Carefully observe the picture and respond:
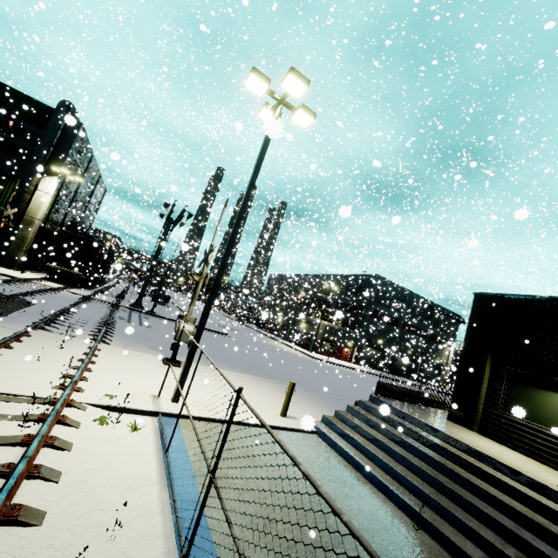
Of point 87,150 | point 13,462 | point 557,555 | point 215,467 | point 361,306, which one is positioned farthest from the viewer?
point 361,306

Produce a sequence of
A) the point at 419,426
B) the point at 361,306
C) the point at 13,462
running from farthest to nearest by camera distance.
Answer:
the point at 361,306 > the point at 419,426 > the point at 13,462

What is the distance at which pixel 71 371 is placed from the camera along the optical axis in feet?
24.7

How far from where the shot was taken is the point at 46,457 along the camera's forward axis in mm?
4250

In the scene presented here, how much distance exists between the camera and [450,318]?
55.2 meters

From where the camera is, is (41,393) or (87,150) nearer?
(41,393)

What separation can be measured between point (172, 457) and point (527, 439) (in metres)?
10.4

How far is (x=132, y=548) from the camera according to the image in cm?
340

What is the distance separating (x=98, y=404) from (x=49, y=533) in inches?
145

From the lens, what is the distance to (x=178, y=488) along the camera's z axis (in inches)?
182

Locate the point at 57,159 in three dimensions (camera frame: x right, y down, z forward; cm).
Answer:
(-2042, -1103, 2567)

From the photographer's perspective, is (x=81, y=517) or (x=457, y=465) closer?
(x=81, y=517)

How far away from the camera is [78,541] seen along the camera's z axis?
3246 millimetres

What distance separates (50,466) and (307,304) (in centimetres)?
5096

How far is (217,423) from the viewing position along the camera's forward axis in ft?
24.8

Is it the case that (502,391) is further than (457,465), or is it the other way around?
(502,391)

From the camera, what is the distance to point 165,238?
87.8ft

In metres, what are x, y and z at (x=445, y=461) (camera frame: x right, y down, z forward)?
(4.37, 4.78, 7.31)

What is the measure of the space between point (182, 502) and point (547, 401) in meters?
10.7

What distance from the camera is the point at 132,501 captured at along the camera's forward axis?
4.09 m

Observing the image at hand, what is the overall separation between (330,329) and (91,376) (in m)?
36.7

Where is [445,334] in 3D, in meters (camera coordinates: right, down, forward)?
(32.43, 10.81, 54.47)

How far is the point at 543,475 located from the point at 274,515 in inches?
277
